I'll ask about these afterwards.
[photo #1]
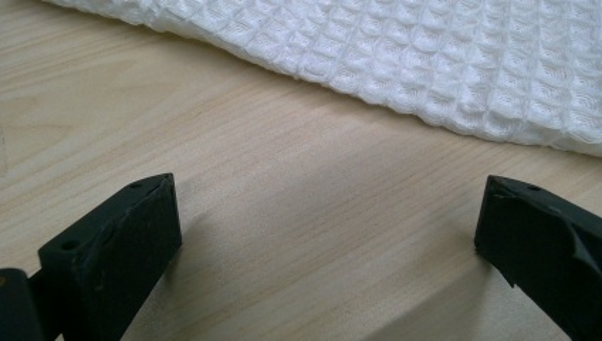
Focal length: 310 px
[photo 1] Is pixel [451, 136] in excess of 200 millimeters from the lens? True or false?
False
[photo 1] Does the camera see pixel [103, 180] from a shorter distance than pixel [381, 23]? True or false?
True
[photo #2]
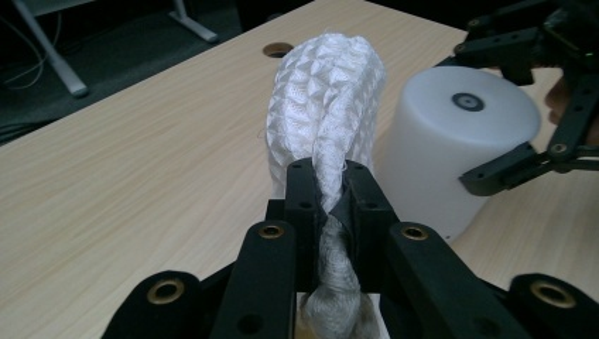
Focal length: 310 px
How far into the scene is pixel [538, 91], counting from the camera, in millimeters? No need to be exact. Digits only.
394
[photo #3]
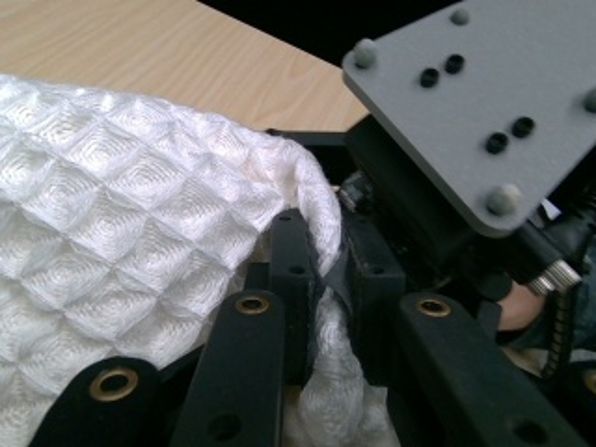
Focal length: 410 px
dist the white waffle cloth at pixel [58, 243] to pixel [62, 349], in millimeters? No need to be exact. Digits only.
28
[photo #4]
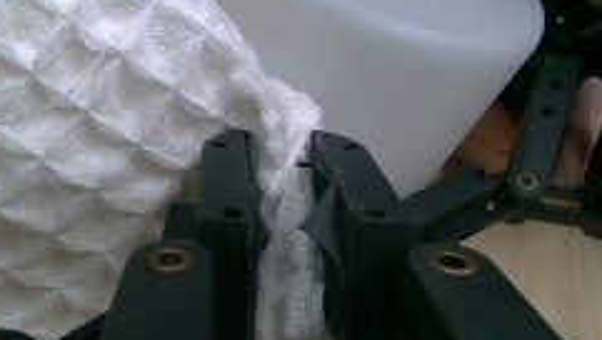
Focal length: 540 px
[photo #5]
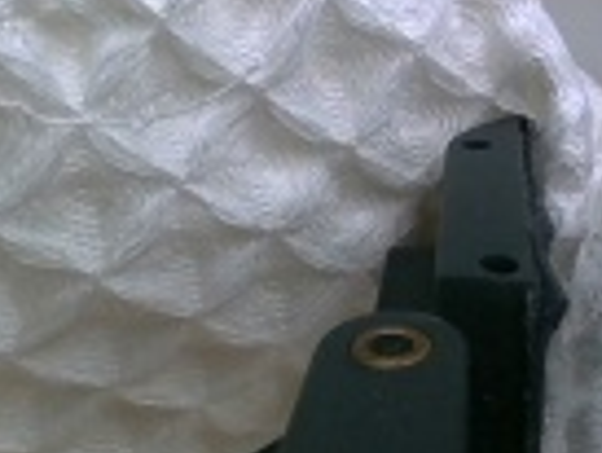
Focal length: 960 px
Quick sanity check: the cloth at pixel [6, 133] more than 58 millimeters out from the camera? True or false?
True
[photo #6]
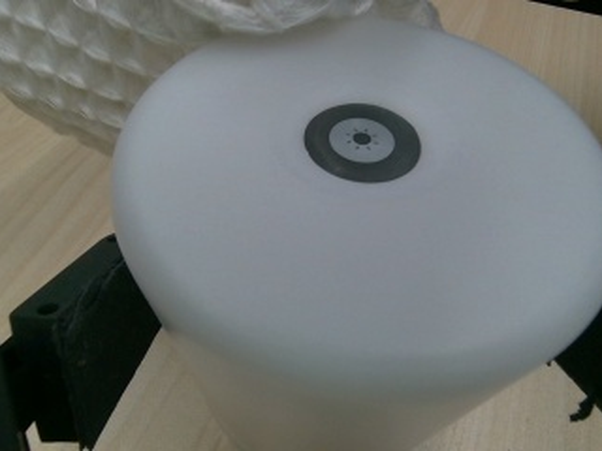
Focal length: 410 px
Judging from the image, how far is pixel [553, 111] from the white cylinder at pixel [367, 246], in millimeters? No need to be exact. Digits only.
42
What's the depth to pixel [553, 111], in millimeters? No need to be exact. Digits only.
66
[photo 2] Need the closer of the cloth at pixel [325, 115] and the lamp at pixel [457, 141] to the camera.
cloth
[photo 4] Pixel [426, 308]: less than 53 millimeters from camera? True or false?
False
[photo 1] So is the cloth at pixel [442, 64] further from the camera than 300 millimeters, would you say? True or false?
False
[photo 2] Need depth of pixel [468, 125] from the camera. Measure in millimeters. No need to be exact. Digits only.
173
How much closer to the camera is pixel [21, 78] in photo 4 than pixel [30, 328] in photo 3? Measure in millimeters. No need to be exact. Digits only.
25
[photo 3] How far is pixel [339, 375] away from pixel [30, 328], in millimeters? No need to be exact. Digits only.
85
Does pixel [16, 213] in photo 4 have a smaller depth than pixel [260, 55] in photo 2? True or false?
True
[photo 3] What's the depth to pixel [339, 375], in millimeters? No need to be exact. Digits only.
80
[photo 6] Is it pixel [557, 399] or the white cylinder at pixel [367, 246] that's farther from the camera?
pixel [557, 399]
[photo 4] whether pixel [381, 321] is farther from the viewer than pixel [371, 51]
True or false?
False
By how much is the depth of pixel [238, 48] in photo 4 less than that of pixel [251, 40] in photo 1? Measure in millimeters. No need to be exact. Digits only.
32
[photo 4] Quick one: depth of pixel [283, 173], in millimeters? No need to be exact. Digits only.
98
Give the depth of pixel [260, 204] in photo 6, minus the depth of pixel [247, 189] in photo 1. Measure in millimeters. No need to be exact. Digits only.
-52
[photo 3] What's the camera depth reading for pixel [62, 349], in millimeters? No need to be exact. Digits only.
104
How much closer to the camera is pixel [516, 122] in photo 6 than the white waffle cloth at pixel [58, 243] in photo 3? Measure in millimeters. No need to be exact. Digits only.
44
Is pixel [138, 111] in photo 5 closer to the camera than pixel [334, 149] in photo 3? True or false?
True
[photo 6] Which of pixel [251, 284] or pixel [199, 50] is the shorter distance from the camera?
pixel [251, 284]
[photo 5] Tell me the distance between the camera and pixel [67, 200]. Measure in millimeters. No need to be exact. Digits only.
86
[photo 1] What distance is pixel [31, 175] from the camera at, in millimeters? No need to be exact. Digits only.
108
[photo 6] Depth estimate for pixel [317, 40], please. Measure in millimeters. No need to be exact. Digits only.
76
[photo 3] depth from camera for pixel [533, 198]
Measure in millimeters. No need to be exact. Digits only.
81
